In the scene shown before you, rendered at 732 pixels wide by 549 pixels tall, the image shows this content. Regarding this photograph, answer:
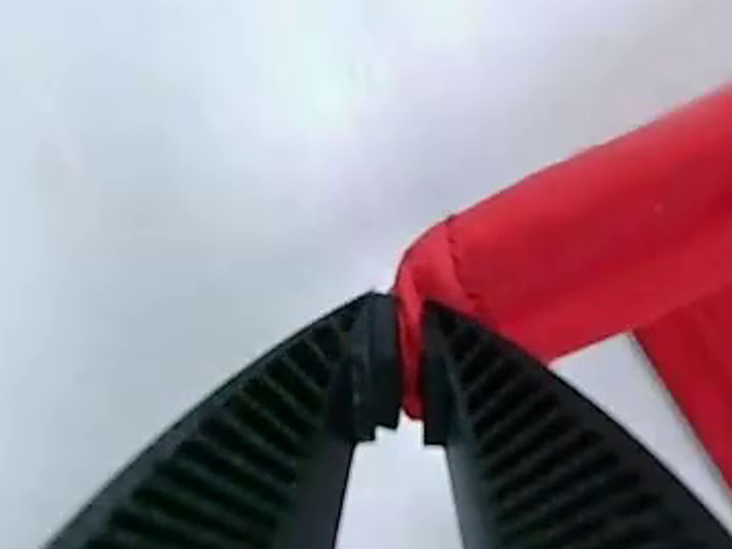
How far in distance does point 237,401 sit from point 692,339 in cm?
13.3

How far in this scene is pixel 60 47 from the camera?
1.042 feet

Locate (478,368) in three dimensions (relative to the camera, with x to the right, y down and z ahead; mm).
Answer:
(15, 12, 122)

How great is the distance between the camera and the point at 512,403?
113 mm

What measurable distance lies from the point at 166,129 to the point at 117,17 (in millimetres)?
45

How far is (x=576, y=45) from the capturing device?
235mm

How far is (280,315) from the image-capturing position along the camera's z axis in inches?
10.77

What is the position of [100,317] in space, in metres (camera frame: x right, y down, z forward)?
(-0.083, 0.013, 0.304)

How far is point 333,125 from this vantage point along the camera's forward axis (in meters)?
0.27

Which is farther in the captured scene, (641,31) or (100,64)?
(100,64)

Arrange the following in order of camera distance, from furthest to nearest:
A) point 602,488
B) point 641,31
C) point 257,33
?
point 257,33 > point 641,31 > point 602,488

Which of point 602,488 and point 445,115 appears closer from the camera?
point 602,488

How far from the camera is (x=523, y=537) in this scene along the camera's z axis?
8.9 centimetres

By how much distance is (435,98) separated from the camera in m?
0.25

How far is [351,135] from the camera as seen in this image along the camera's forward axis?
0.869ft

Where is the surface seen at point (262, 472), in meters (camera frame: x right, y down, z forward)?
(-0.011, 0.020, 0.100)

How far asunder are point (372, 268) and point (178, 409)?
77 mm

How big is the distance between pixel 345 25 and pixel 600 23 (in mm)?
76

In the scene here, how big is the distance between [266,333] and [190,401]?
0.108 feet

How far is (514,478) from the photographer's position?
3.83 inches

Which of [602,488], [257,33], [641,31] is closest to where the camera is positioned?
[602,488]
